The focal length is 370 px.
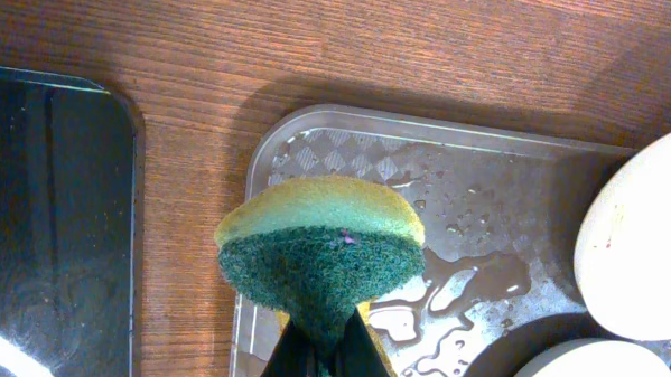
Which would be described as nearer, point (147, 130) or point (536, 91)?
point (147, 130)

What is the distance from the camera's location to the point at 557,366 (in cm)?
29.4

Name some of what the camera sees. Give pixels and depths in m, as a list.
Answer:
- sponge (323,253): 0.074 m
- wet tray (462,181): 0.257 m

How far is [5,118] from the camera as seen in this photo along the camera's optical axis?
0.195 m

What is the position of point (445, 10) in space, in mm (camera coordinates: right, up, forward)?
(69, 112, 229)

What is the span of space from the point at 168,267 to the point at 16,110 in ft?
0.401

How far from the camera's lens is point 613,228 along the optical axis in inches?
11.06

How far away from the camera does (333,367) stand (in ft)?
0.255

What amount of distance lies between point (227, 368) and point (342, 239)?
237mm

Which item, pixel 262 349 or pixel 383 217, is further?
pixel 262 349

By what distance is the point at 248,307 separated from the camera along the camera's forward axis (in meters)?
0.248

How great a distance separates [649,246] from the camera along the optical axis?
29.9 centimetres

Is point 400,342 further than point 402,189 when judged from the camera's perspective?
Yes

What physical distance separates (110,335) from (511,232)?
0.292 metres

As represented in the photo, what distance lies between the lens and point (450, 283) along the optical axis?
276mm

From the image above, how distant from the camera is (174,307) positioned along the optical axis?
0.793 ft

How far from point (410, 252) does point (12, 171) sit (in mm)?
235

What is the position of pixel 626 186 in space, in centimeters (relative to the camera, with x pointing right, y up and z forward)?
(20.9, 0.2, 26.1)
